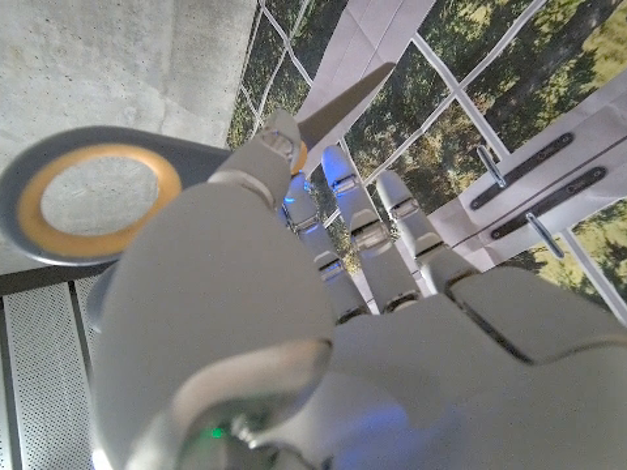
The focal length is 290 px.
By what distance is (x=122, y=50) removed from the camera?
74.8 cm

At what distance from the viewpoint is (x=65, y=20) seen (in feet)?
2.151

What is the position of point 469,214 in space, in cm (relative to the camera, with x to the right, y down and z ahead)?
(21.8, -2.6, 40.2)

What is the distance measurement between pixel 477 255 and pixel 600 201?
0.132 metres

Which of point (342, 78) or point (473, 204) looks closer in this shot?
point (473, 204)

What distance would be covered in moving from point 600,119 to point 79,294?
1540mm

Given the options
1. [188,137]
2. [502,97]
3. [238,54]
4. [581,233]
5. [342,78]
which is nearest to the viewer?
[581,233]

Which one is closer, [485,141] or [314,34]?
[485,141]

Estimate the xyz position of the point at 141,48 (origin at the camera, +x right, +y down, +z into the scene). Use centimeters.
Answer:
(-44.1, -43.9, 76.7)

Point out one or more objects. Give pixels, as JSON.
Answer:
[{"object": "orange-lined ring handle", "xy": [90, 196]}]

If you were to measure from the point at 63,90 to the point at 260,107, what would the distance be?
486 mm

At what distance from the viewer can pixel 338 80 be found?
58.9 cm

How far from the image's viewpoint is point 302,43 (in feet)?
2.143

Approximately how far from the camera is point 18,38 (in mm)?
641

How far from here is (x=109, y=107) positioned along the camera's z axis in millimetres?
834

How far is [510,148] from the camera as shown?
36.3 centimetres

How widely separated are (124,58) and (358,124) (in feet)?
2.117

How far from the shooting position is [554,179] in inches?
12.97
